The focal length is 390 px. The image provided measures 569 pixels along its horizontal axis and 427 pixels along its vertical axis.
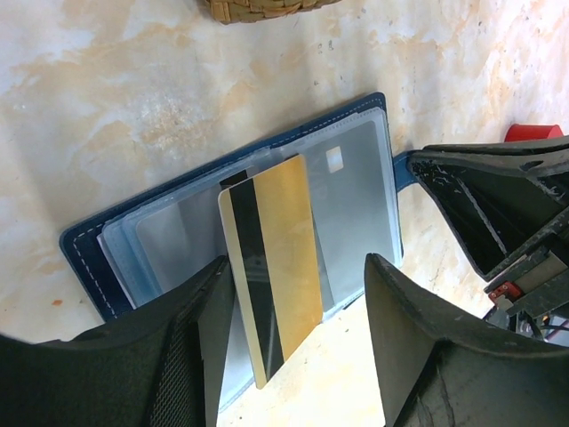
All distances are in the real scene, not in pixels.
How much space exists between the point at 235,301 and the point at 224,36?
10.0 centimetres

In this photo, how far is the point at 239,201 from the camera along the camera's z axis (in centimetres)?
13.7

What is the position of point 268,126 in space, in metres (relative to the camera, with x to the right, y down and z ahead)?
(-0.007, -0.037, 0.164)

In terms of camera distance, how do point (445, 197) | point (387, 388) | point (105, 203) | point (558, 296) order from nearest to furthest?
1. point (387, 388)
2. point (105, 203)
3. point (558, 296)
4. point (445, 197)

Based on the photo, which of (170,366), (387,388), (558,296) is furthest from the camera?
(558,296)

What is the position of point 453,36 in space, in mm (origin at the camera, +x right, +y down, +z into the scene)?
(107, -112, 238)

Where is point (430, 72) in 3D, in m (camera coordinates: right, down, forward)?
(0.089, -0.086, 0.230)

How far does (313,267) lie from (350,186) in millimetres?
47

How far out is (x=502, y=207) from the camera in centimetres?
18.3

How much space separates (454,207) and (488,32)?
14.4cm

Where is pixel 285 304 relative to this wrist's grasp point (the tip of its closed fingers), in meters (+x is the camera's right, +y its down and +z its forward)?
(-0.005, 0.020, 0.015)

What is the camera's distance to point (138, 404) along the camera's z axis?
0.063 metres

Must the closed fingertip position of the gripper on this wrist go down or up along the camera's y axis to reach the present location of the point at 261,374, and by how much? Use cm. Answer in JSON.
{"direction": "down", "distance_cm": 4.7}

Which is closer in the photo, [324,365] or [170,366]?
[170,366]

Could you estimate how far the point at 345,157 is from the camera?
0.617 feet

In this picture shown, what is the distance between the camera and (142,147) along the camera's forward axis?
0.437 feet

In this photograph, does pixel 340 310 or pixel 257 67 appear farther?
pixel 340 310

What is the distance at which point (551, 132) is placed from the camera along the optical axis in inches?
11.59

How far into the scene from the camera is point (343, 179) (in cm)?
19.0

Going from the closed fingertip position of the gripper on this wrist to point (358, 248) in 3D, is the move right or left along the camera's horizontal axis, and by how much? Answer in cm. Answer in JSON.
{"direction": "right", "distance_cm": 3.5}

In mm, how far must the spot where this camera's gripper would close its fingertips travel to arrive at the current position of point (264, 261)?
13

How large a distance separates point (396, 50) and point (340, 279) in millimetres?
128

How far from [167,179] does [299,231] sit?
0.189 feet

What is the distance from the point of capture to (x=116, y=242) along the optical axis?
0.132m

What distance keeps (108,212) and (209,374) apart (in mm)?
63

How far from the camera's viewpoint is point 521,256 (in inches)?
6.54

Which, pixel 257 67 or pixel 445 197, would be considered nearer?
pixel 257 67
